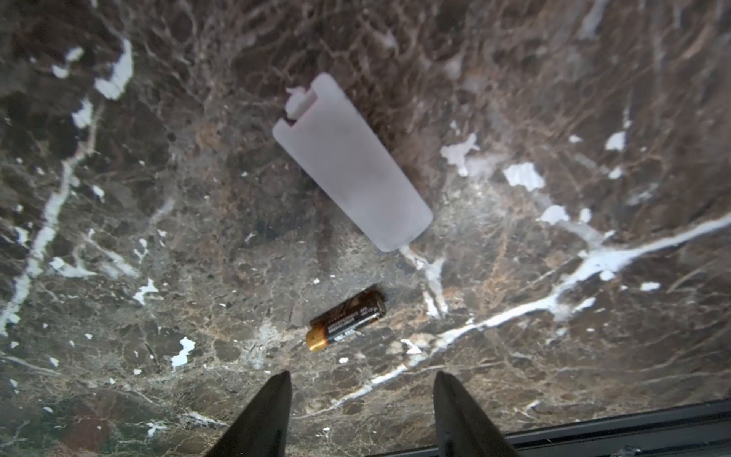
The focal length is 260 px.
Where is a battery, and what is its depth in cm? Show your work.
Pixel: (345, 319)
Opposite edges: (337, 305), (352, 332)
Size in the image = sqrt((352 - 337)**2 + (332 - 305)**2) = 31 px
Actual size ~ 1.5 cm
Depth = focal length * actual size / size in the image = 260 * 1.5 / 31 = 12.6 cm
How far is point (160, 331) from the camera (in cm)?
14.4
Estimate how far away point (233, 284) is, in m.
0.124
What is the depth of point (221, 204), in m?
0.105
